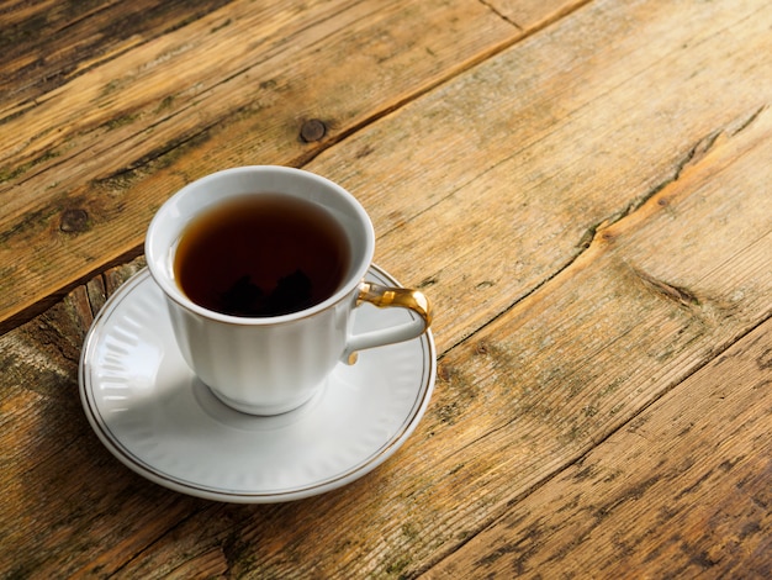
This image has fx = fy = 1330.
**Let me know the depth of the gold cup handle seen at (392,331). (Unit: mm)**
530 mm

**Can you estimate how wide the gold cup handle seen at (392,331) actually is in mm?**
27 mm

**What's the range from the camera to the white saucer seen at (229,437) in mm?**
525 mm

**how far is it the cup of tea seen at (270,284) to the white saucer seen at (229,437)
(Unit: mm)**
63 mm

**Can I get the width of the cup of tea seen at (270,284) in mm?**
92 mm

